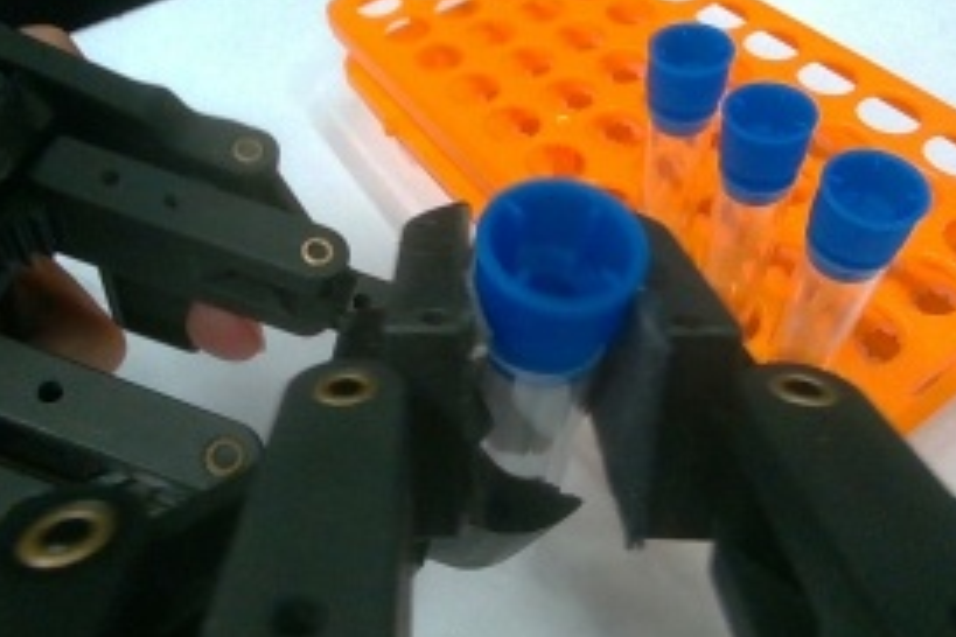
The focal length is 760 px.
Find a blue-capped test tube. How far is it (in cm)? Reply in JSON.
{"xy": [870, 204], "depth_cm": 12.0}
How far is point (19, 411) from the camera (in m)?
0.092
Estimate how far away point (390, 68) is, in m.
0.267
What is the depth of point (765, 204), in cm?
14.4
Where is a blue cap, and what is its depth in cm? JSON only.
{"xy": [688, 61], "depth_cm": 14.5}
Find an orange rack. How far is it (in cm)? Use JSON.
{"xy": [495, 33], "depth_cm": 28.0}
